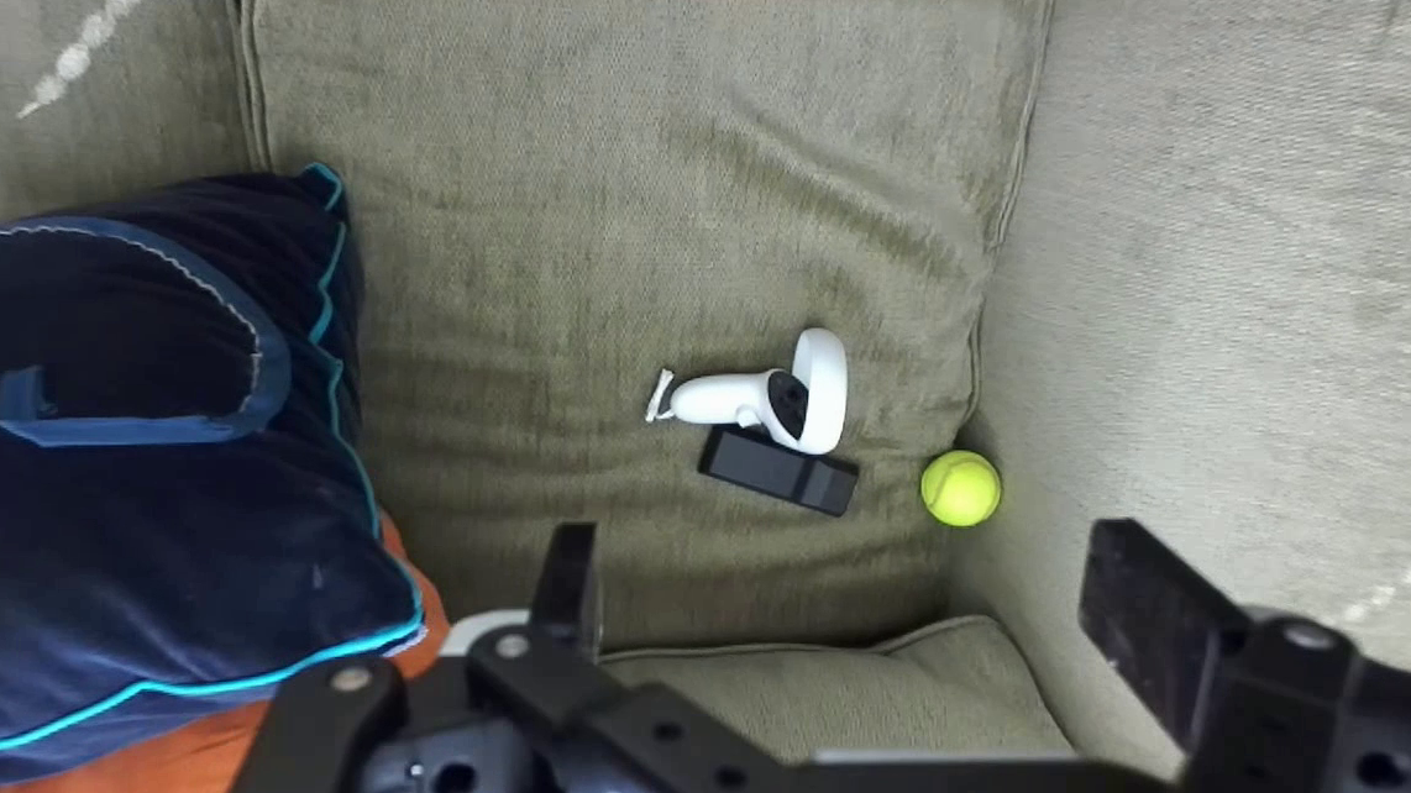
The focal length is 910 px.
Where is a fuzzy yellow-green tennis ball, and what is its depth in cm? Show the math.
Location: (959, 487)
Opposite edges: (934, 461), (988, 516)
Apparent span = sqrt((988 - 934)^2 + (516 - 461)^2) = 77 px
Physical span ≈ 6.2 cm
Distance from the camera = focal length * physical span / apparent span = 910 * 6.2 / 77 = 73.3 cm
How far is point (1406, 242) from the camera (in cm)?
48.3
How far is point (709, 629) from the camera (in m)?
0.769
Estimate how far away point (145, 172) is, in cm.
61.3
